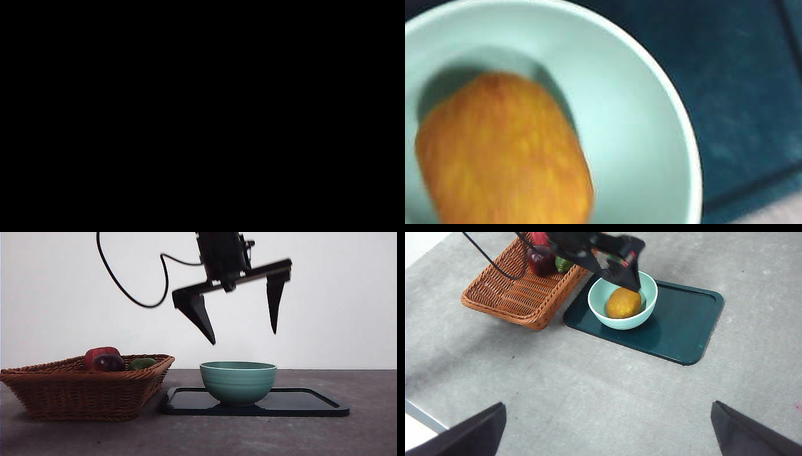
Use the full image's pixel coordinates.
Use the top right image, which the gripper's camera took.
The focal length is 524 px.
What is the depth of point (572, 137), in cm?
19.6
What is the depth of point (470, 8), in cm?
16.7
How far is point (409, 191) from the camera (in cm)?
20.2
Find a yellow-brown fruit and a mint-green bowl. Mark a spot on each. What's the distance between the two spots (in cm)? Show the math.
Yellow-brown fruit: at (505, 173), depth ≈ 17.6 cm
Mint-green bowl: at (649, 107), depth ≈ 19.0 cm
Difference across the image ≈ 5.5 cm
Depth difference = 19.0 - 17.6 = 1.4 cm
Distance = √(difference across the image² + depth difference²) = √(5.5² + 1.4²) = 5.7 cm
